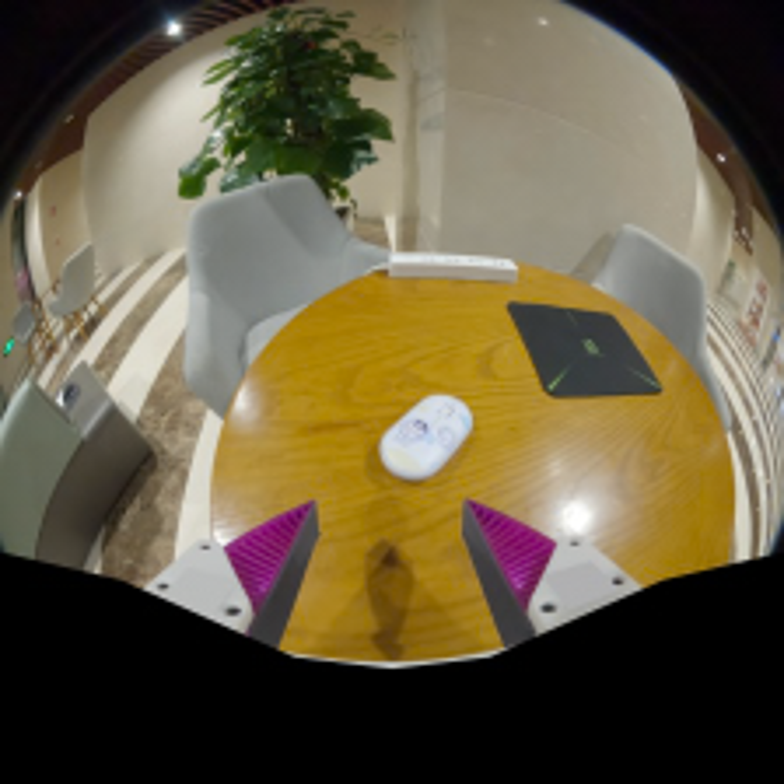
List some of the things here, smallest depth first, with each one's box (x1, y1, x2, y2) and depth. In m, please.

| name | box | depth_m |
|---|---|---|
| white computer mouse | [378, 396, 472, 480] | 0.266 |
| black mouse pad | [508, 301, 662, 396] | 0.388 |
| white power strip | [388, 252, 518, 284] | 0.496 |
| gray chair | [186, 175, 388, 416] | 0.864 |

